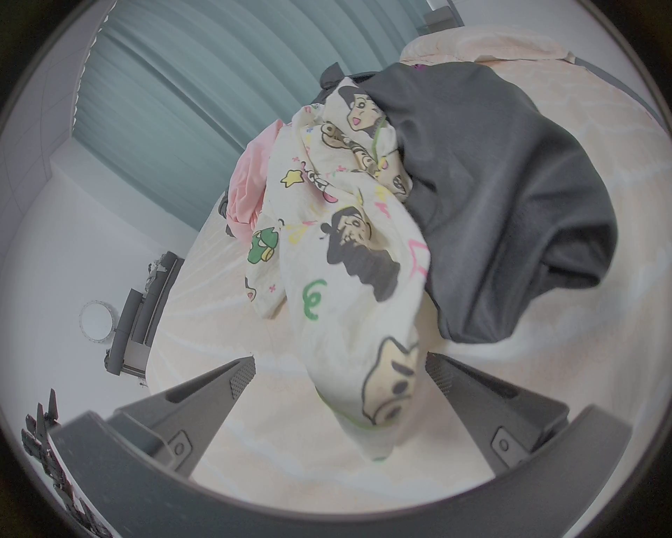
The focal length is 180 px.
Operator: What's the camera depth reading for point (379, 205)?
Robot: 10.0 cm
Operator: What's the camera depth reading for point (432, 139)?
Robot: 8.7 cm
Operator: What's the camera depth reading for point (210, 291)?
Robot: 34.2 cm
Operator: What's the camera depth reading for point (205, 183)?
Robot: 159.0 cm
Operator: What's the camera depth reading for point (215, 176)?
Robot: 152.7 cm
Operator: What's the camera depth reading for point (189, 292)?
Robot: 46.9 cm
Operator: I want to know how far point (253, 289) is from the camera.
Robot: 19.3 cm
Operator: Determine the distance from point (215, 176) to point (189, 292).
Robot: 167.0 cm
